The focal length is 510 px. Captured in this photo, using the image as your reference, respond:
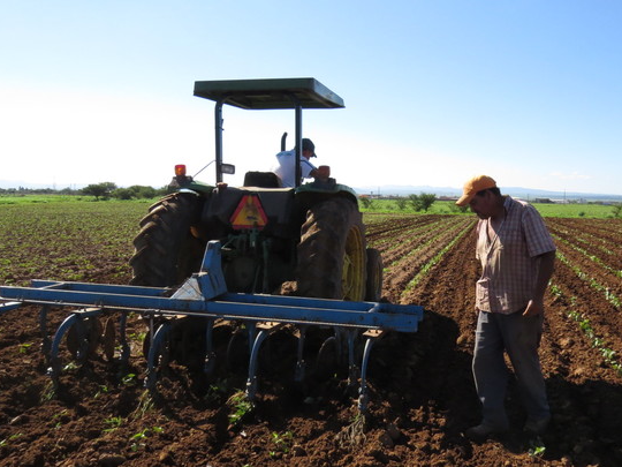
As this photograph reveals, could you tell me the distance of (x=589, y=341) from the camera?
5.32 metres

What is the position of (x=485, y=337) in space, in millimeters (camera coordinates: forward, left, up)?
(3484, -1209, -719)

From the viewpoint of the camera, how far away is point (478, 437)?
10.6 feet

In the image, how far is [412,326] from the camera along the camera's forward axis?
10.5 feet

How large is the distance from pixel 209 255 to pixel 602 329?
4720 mm

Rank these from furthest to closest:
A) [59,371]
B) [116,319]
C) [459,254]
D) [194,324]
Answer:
[459,254], [116,319], [194,324], [59,371]

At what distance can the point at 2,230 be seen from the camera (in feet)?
68.5

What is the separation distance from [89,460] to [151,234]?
1876 mm

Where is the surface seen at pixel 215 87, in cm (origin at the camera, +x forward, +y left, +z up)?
(491, 89, 138)

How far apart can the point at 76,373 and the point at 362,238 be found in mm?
2747

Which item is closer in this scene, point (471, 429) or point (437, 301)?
point (471, 429)

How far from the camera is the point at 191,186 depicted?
4.86 meters

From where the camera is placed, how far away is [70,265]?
11508mm

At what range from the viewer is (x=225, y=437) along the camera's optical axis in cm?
332

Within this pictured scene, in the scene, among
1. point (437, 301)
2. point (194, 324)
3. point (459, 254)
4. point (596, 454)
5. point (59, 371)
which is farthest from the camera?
point (459, 254)

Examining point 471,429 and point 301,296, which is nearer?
point 471,429

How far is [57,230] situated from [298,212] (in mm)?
19532

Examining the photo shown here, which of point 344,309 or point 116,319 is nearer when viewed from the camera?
point 344,309

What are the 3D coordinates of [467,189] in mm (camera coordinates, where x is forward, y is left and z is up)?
(3315, -1027, 288)

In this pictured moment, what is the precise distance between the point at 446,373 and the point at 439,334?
1.21m

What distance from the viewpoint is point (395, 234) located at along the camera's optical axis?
19291 millimetres

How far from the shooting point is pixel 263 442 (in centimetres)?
320

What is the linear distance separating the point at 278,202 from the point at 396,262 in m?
7.34
